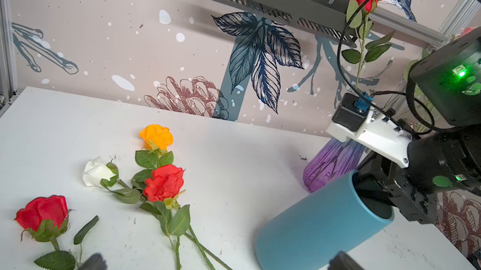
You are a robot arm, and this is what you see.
Prompt: Should a hand pushing the blue vase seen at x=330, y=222 toward the gripper rest on its left side, camera's view?
Response: No.

Prompt: If the blue vase and the red rose seen at x=165, y=184 swapped places, would the blue vase end up farther left in the picture?
Response: Yes.

Prompt: With a gradient filter shading the lower part of the frame, which of the white rose seen at x=97, y=171 or the blue vase receives heavier shading?
Response: The blue vase.

